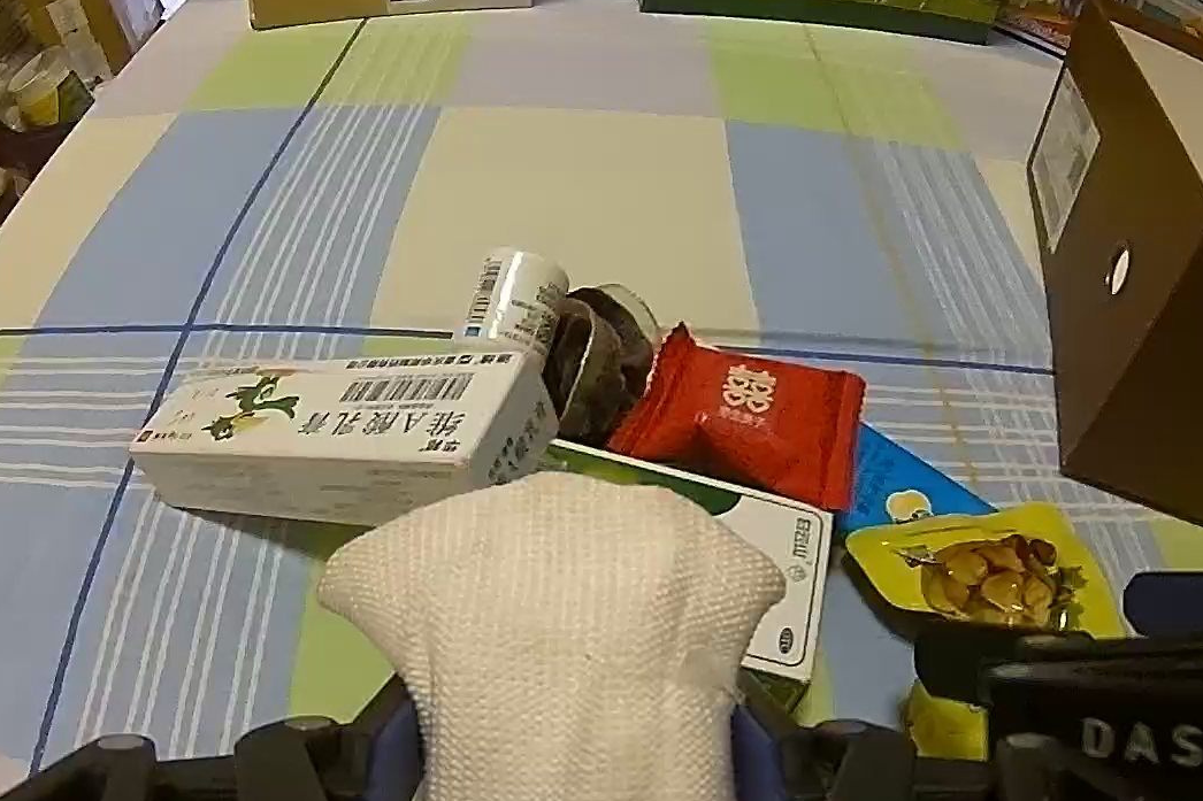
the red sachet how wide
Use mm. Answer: 37 mm
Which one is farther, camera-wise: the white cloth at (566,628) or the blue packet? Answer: The blue packet
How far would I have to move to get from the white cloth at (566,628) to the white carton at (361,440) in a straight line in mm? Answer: 92 mm
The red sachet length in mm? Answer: 62 mm
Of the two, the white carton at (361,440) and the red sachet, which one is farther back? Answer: The red sachet
